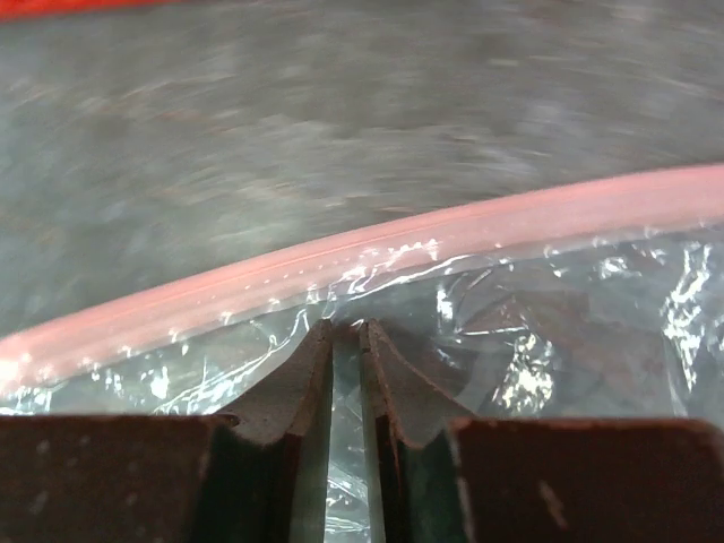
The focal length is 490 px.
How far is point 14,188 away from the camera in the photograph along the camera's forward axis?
170 millimetres

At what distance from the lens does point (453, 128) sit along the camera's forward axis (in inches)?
6.07

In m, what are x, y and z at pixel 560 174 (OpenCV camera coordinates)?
(0.061, -0.029, 0.150)

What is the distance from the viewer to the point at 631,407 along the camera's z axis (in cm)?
14.9

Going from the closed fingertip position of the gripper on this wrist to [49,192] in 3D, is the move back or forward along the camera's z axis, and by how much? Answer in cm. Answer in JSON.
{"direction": "forward", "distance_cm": 1.9}

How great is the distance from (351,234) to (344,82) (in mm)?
50

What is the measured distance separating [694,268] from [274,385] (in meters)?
0.130

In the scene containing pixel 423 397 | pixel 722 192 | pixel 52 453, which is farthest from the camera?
pixel 722 192

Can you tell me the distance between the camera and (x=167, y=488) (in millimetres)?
31

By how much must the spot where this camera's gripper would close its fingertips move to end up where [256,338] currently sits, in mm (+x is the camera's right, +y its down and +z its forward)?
(-29, 5, 9)

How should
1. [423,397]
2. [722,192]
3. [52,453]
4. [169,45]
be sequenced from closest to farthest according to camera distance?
[52,453], [423,397], [722,192], [169,45]

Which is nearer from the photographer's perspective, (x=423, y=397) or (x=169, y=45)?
(x=423, y=397)

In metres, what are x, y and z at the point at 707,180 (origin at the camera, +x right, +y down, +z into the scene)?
(0.102, -0.027, 0.146)

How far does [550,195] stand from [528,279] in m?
0.027

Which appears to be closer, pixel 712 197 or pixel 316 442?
pixel 316 442

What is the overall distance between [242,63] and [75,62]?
0.203 ft

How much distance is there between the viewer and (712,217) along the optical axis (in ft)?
0.480

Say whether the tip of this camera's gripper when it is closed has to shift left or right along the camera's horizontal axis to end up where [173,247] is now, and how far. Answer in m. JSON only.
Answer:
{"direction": "left", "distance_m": 0.058}

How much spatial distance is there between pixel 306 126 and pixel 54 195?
0.092 metres

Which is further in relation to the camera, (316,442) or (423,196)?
(423,196)

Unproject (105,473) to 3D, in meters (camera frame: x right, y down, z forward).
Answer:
(-0.017, 0.013, 0.031)

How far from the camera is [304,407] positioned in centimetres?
8.2

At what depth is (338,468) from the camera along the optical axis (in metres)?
0.154

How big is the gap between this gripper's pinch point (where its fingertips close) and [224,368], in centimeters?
4.4

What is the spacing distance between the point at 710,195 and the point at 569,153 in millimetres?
42

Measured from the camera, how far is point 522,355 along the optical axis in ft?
0.497

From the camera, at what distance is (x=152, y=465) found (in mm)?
32
